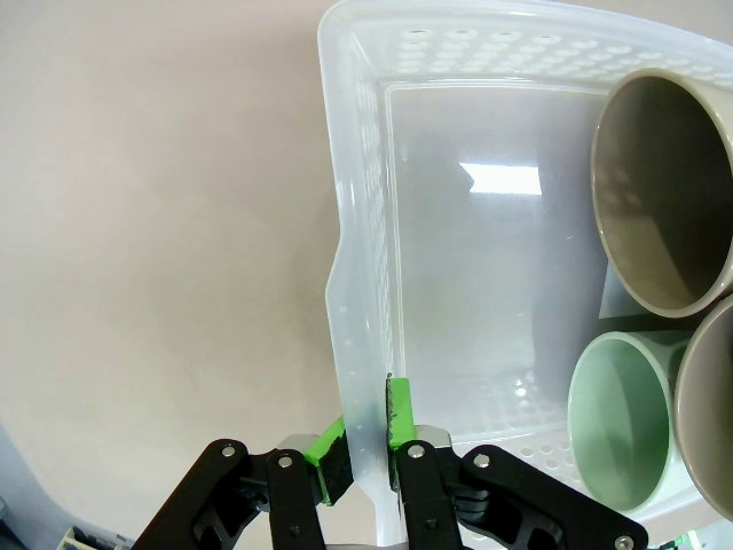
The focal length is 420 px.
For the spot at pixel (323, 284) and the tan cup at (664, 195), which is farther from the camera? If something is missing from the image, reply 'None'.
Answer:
the spot at pixel (323, 284)
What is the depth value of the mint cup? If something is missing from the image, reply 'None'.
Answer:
6.9 inches
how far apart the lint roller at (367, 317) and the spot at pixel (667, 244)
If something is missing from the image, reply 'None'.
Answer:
None
